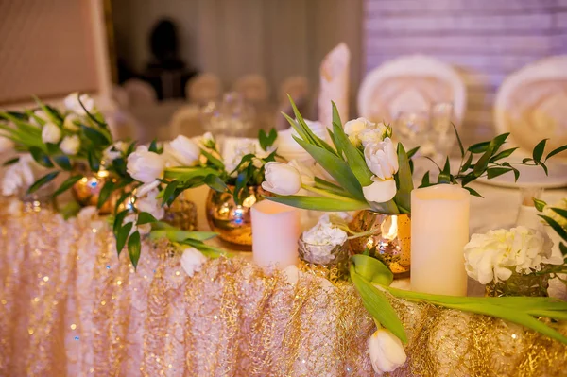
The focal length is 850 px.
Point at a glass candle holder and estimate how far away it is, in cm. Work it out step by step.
Pixel: (324, 260)
Opposite edges: (299, 249), (348, 269)
Span in the image = sqrt((348 - 299)**2 + (269 - 249)**2) = 53 px
True span ~ 7.6 cm
Depth = focal length * true span / span in the image = 850 * 7.6 / 53 = 121.9 cm
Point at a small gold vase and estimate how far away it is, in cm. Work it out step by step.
Pixel: (384, 239)
Opposite edges: (356, 214), (410, 263)
Span in the image = sqrt((410 - 356)**2 + (263 - 214)**2) = 73 px
True span ~ 10.4 cm
Depth = focal length * true span / span in the image = 850 * 10.4 / 73 = 121.1 cm
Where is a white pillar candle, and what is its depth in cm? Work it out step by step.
Pixel: (439, 239)
Opposite edges: (438, 293), (440, 184)
Span in the image = sqrt((440 - 438)**2 + (293 - 184)**2) = 109 px
True span ~ 14.8 cm
Depth = focal length * true span / span in the image = 850 * 14.8 / 109 = 115.4 cm
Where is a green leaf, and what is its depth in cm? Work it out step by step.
Pixel: (320, 203)
Opposite edges: (266, 197), (369, 207)
Span in the image = sqrt((369 - 266)**2 + (207 - 197)**2) = 103 px
True span ~ 14.6 cm
Depth = focal length * true span / span in the image = 850 * 14.6 / 103 = 120.5 cm
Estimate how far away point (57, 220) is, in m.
1.580
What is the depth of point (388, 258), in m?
1.211
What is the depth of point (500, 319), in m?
1.093
